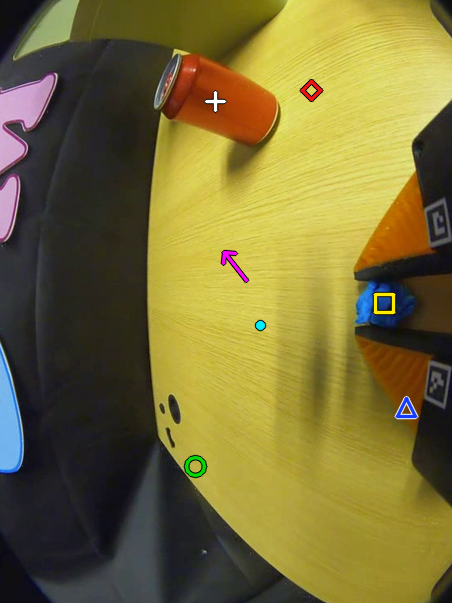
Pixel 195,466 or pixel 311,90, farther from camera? pixel 195,466
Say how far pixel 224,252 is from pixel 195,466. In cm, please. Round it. 35 cm
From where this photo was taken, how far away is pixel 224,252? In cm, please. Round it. 27 cm
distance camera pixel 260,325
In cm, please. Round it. 23 cm
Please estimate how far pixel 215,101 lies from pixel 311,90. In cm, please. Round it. 9 cm
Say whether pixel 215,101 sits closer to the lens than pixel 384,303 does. no
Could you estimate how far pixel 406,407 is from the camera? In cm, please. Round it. 7 cm
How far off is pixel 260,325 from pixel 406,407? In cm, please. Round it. 16 cm
